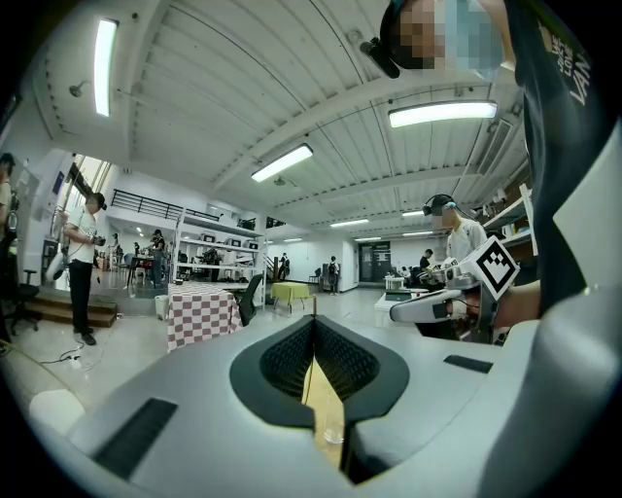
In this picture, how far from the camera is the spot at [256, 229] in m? The distance between the lens and the spot at [256, 229] is 4.06m.
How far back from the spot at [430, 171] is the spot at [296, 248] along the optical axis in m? Behind the spot at [430, 171], at a greater camera distance, sits the spot at [296, 248], by 3.82m.
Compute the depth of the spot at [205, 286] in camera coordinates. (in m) The spot at [205, 286] sits 1.66m from the camera.
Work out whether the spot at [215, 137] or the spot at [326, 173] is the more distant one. From the camera's viewpoint, the farther of the spot at [215, 137] and the spot at [326, 173] is the spot at [326, 173].
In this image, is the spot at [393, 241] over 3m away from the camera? Yes
